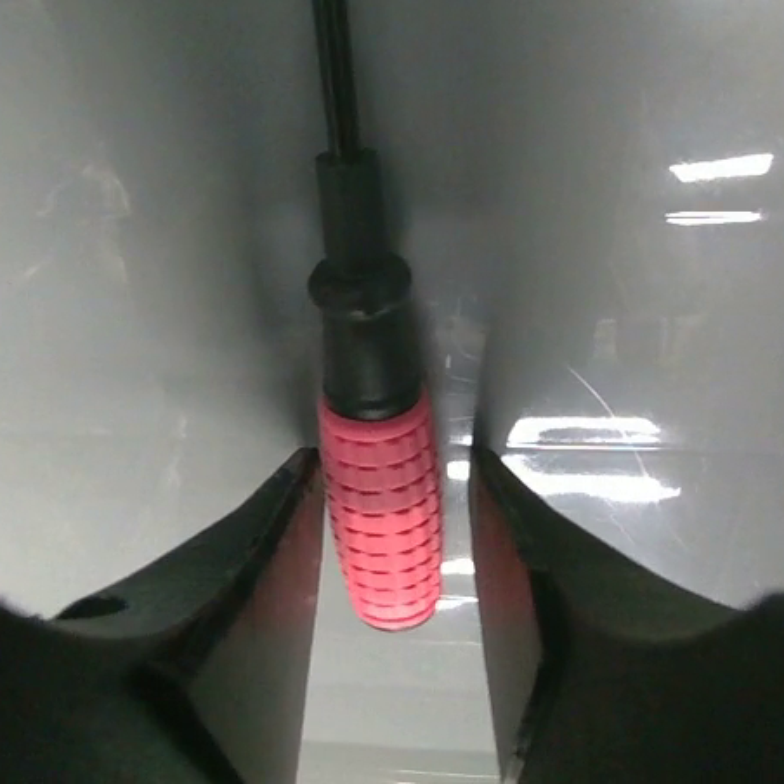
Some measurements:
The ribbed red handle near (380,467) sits 13.1 cm from the camera.
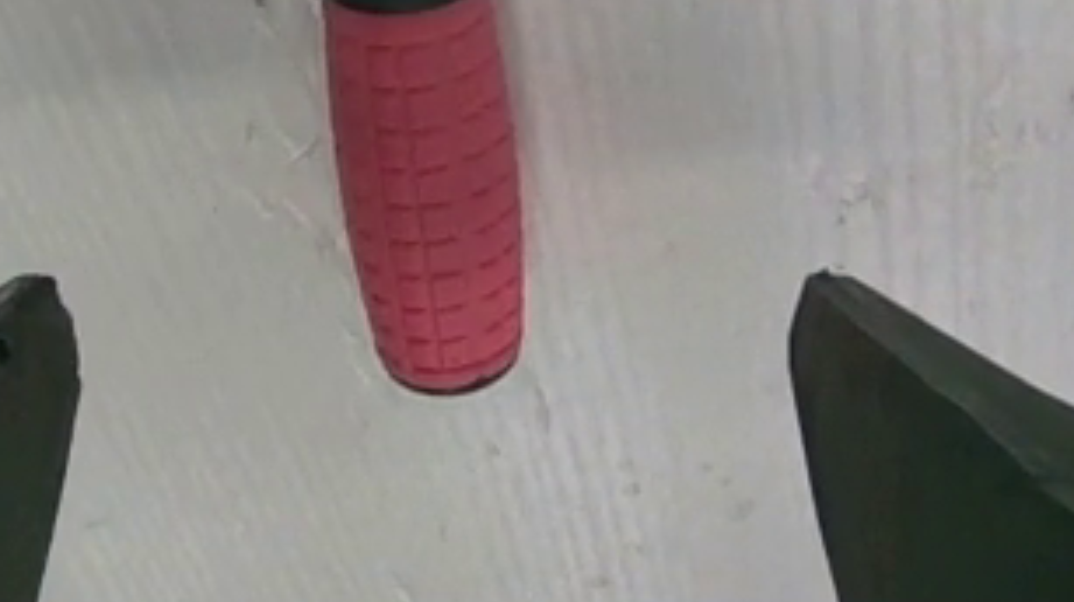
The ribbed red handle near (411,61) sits 16.9 cm from the camera.
